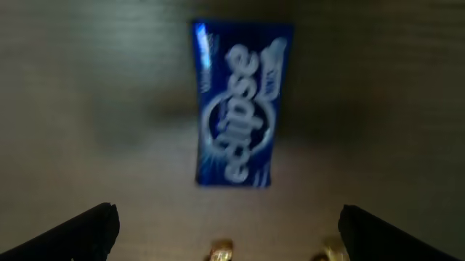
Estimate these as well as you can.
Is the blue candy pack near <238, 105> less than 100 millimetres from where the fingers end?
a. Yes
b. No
a
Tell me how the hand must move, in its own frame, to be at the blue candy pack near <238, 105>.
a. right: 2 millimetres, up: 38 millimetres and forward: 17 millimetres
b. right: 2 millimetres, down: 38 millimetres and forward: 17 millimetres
a
